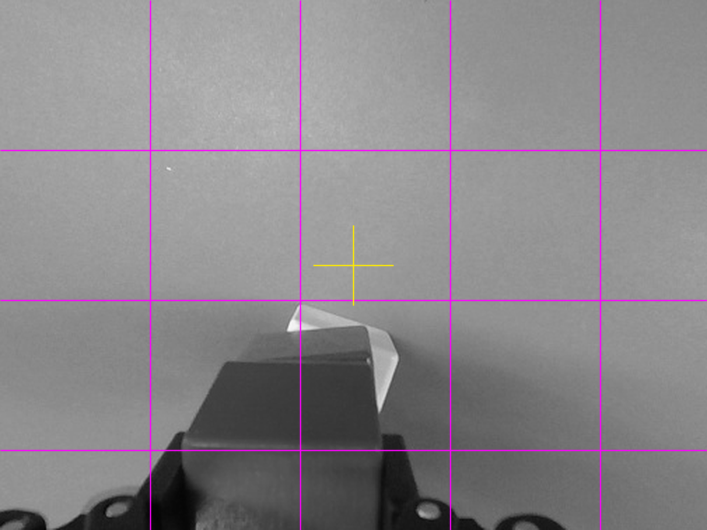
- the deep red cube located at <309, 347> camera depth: 8 inches
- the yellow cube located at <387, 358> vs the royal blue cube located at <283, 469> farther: the yellow cube
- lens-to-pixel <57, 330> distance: 11 inches
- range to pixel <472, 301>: 11 inches
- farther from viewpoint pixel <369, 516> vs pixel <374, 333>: pixel <374, 333>
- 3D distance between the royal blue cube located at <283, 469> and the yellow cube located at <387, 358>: 4 inches
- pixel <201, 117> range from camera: 11 inches
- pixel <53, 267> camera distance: 11 inches
